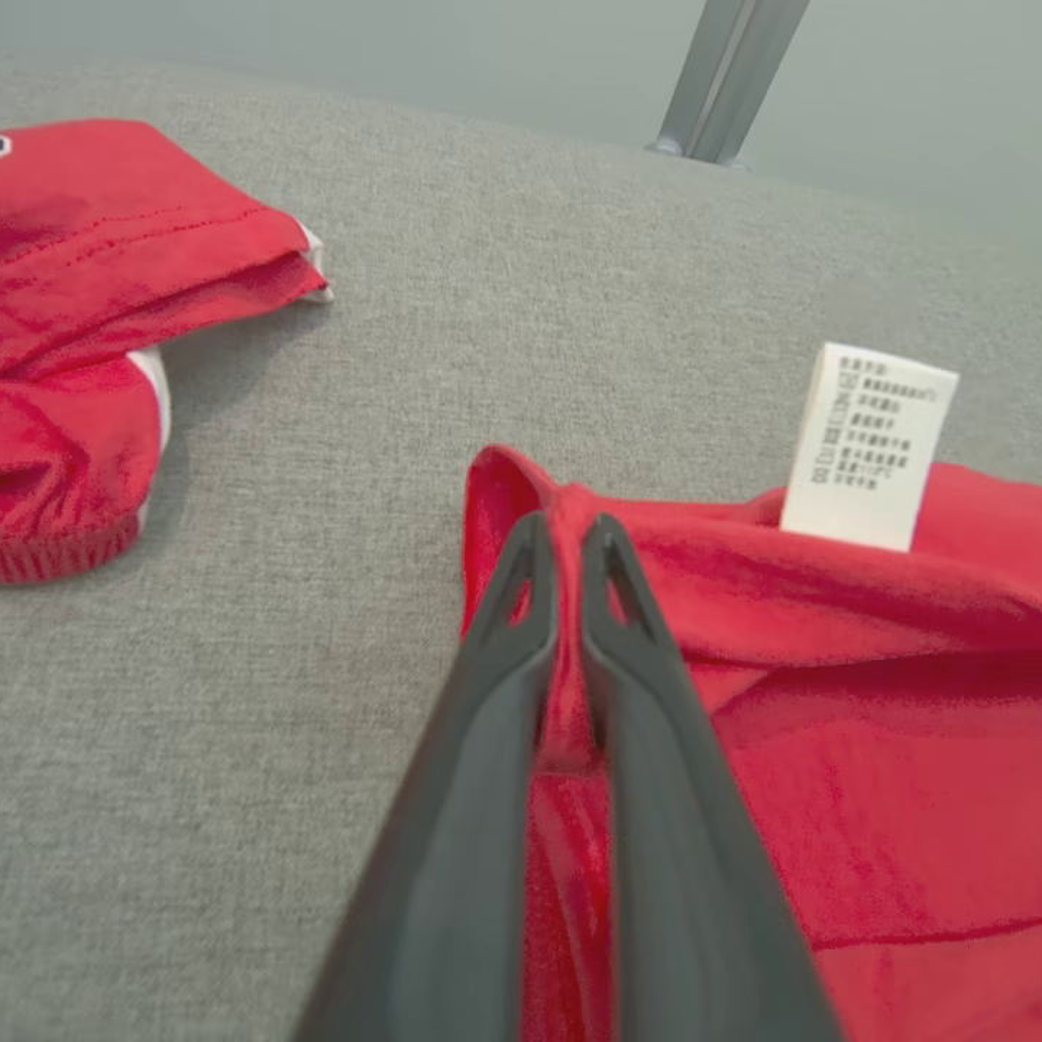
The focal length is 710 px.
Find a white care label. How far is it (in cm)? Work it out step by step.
Pixel: (877, 403)
Edges: (845, 541), (891, 357)
Apparent size = sqrt((891 - 845)^2 + (541 - 357)^2) = 190 px
Physical size: about 3.2 cm
Distance from the camera = focal length * physical size / apparent size = 710 * 3.2 / 190 = 12.0 cm
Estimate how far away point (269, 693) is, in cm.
14.5
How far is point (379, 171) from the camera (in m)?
0.268
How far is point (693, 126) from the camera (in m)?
0.628
